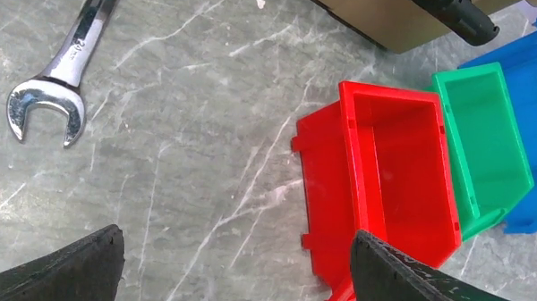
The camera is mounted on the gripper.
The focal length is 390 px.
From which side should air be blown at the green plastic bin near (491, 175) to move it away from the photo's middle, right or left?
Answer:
left
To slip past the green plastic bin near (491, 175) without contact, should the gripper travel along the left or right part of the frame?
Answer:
left
